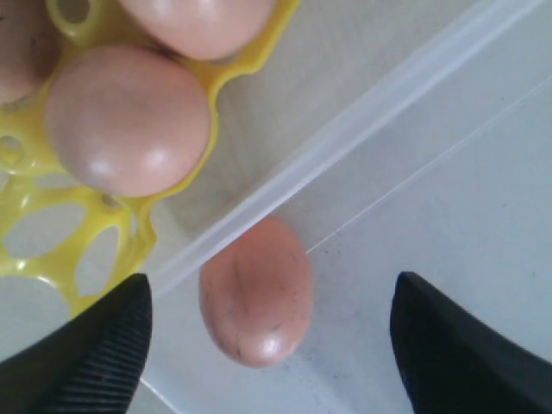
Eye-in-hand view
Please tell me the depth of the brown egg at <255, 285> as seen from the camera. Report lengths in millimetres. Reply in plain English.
The range from the camera to the brown egg at <255, 285> is 138 millimetres.
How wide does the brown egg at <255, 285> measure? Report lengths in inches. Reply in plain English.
For the brown egg at <255, 285>, the width is 1.6 inches.
